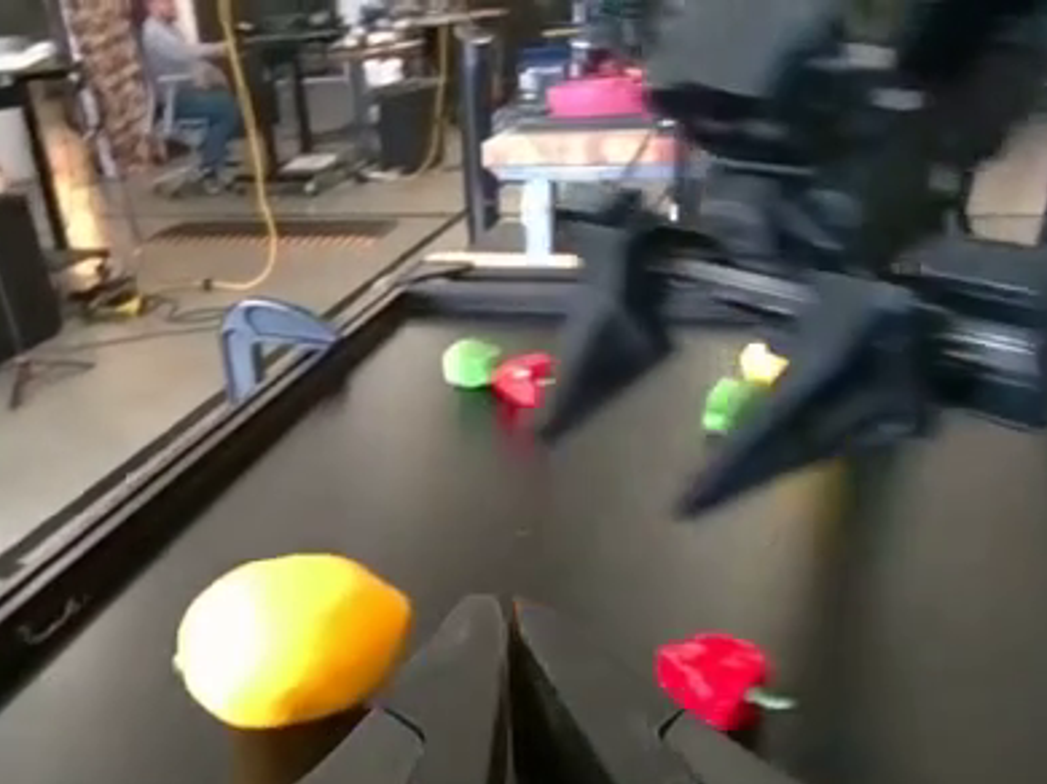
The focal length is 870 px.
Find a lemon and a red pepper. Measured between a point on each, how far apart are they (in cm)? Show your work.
Lemon: at (293, 629), depth ~ 28.6 cm
Red pepper: at (710, 669), depth ~ 28.9 cm
Offset across the image ~ 13.9 cm
Depth offset = 28.9 - 28.6 = 0.3 cm
Distance = sqrt(offset across the image**2 + depth offset**2) = sqrt(13.9**2 + 0.3**2) = 13.9 cm
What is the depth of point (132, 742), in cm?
31.0
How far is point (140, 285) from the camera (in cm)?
384.5
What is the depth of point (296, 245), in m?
4.12
